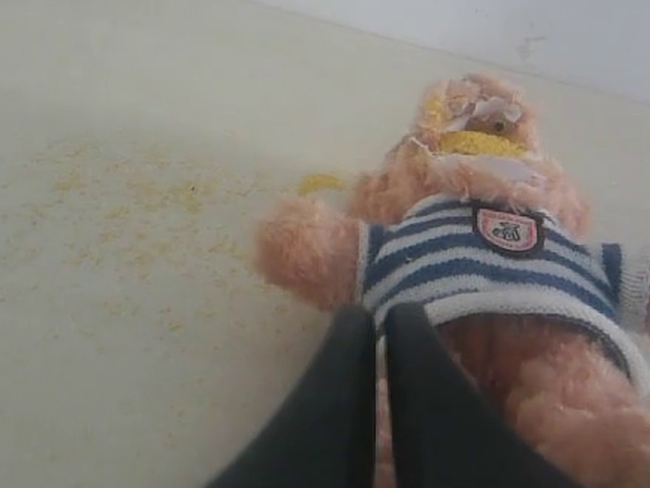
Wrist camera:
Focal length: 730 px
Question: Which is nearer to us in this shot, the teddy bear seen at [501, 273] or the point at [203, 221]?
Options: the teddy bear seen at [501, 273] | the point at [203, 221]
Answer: the teddy bear seen at [501, 273]

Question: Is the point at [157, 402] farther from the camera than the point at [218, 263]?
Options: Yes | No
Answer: No

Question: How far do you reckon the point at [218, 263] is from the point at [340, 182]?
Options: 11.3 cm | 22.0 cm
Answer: 11.3 cm

